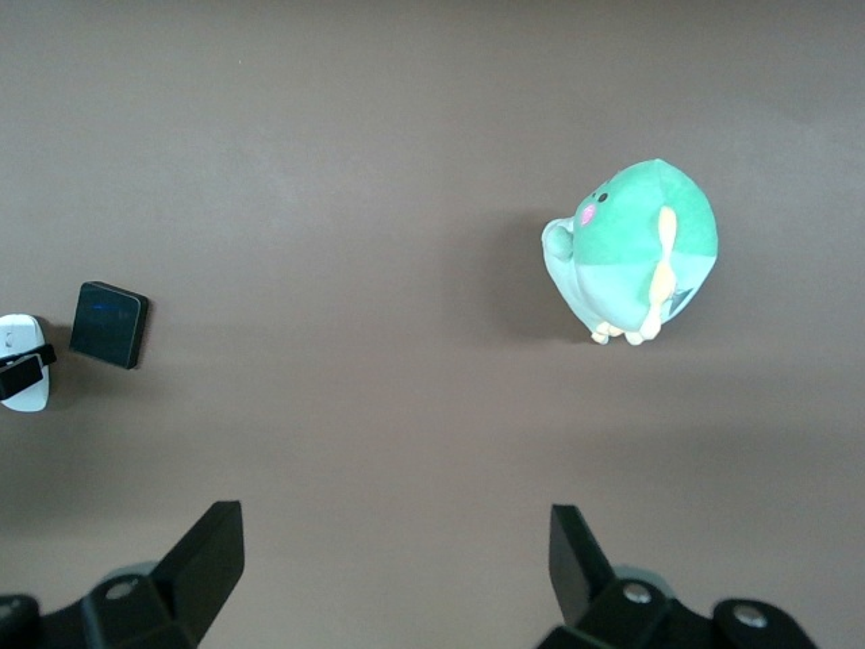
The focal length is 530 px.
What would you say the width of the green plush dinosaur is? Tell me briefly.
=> Just about 108 millimetres.
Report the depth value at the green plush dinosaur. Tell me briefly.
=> 369 millimetres from the camera.
